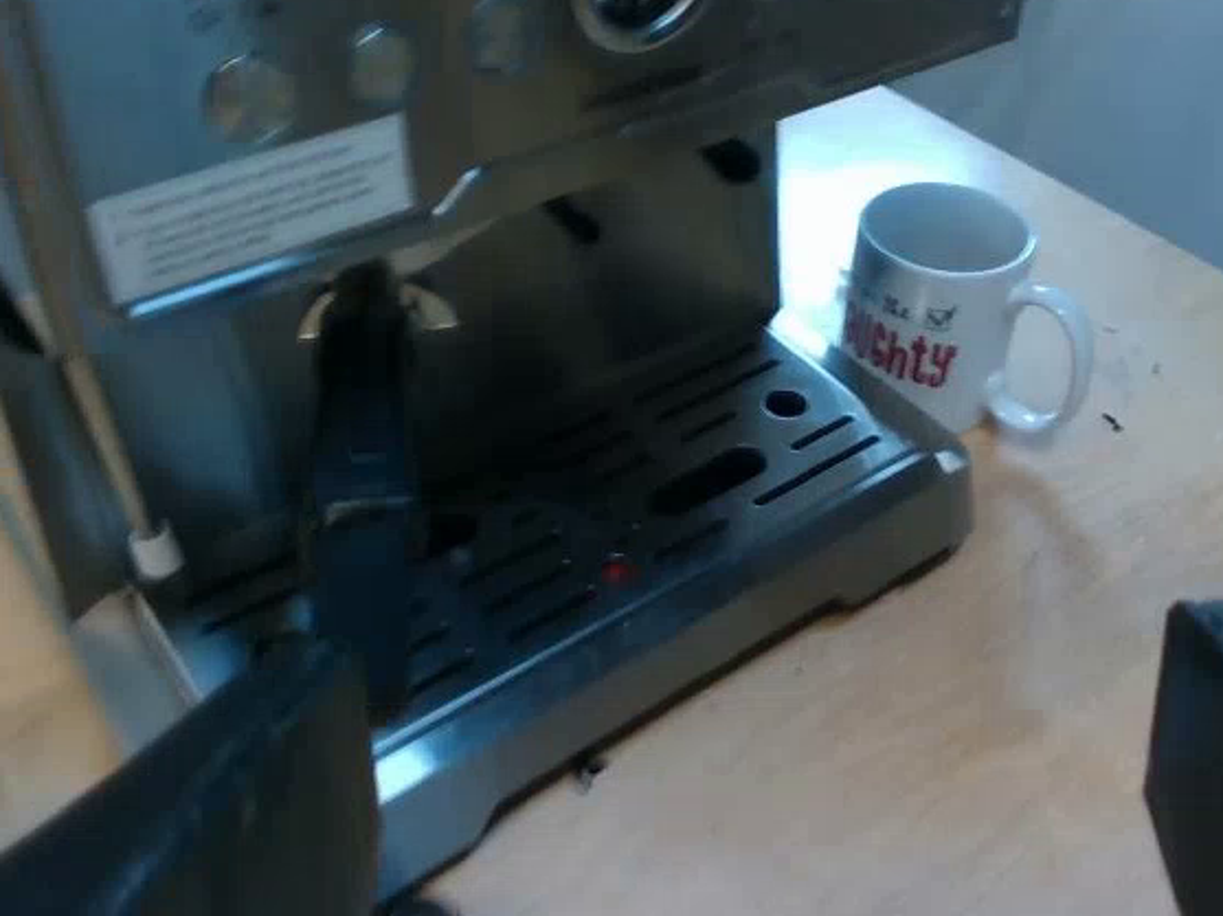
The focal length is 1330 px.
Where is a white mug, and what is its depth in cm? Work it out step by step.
Position in the image: (954, 284)
Edges: (848, 294), (1089, 326)
Size in the image = sqrt((1089 - 848)^2 + (326 - 294)^2) = 243 px
Real size ≈ 10.7 cm
Distance = focal length * real size / size in the image = 1330 * 10.7 / 243 = 58.6 cm
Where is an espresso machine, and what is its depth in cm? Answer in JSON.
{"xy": [398, 365], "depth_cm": 33.9}
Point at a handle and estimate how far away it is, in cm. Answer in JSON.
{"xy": [1033, 295], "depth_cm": 58.3}
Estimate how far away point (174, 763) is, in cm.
9.2
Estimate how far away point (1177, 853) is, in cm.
11.6
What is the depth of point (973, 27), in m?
0.418
